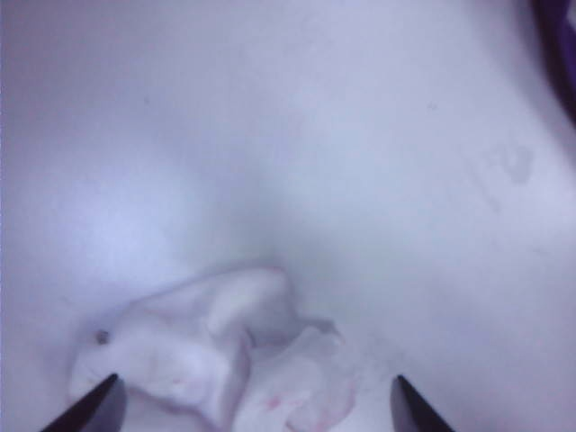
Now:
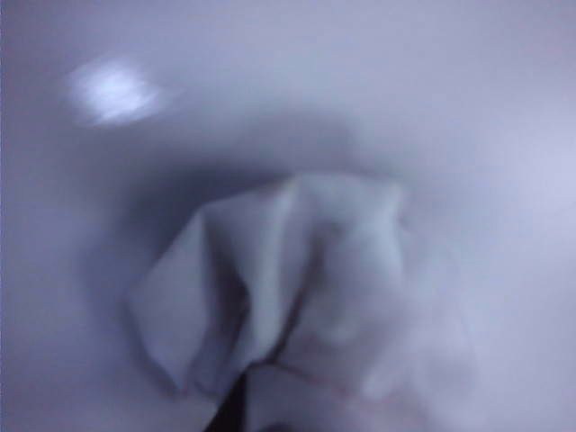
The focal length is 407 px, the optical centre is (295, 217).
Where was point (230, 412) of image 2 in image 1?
on the gripper
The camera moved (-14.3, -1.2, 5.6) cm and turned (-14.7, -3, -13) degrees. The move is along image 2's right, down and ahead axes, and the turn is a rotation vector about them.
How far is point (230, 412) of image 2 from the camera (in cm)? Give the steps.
Same point in image 1: it moves with the camera, so can't triangulate
Depth by eye ≈ 8.1 cm
